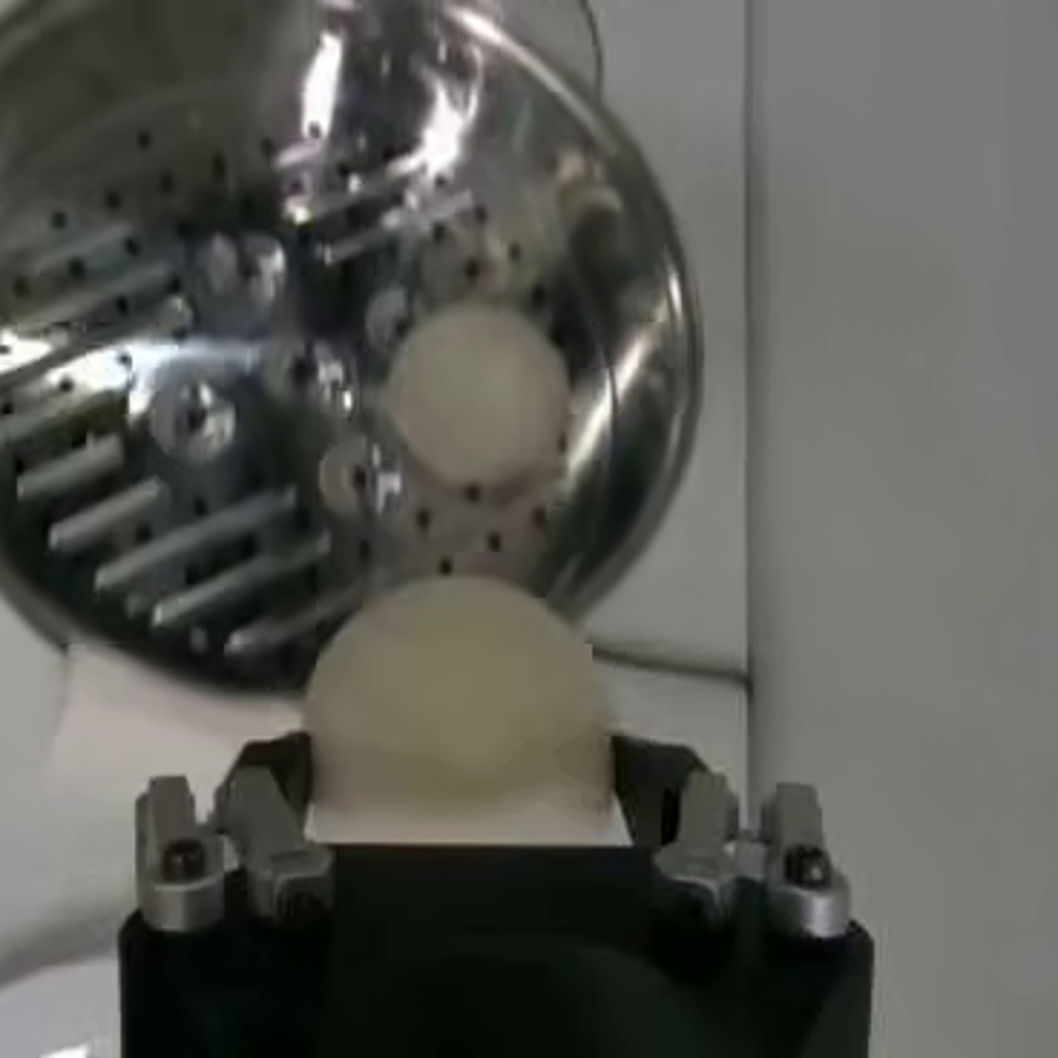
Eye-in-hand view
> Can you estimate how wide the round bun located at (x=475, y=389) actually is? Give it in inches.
3 inches.
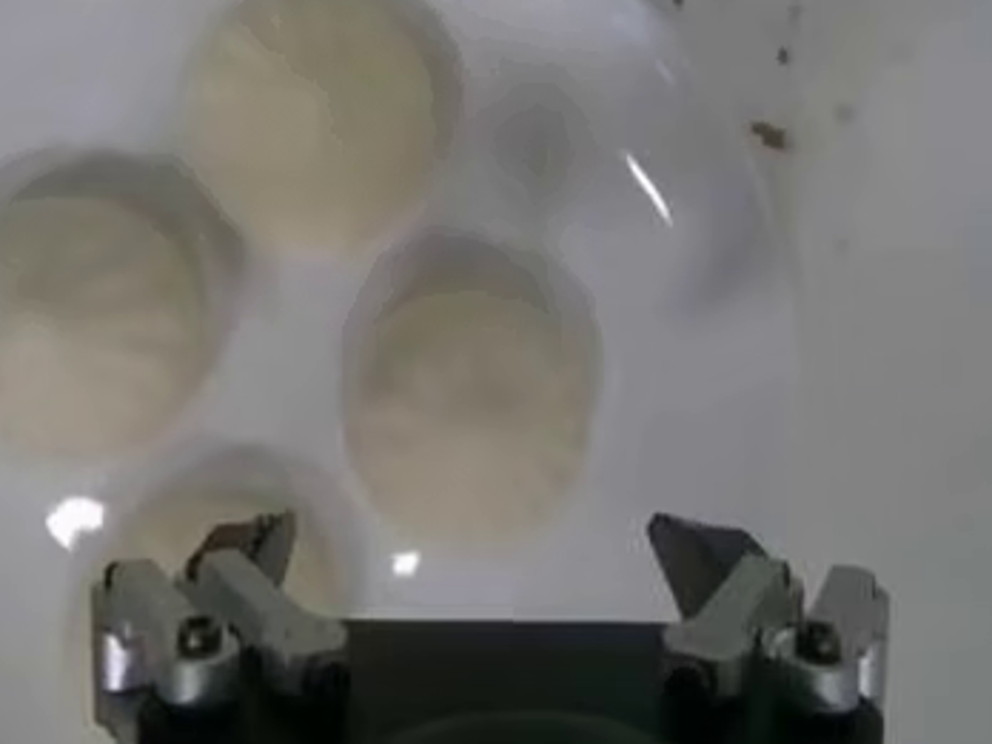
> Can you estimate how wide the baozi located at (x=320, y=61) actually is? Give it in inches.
4 inches.
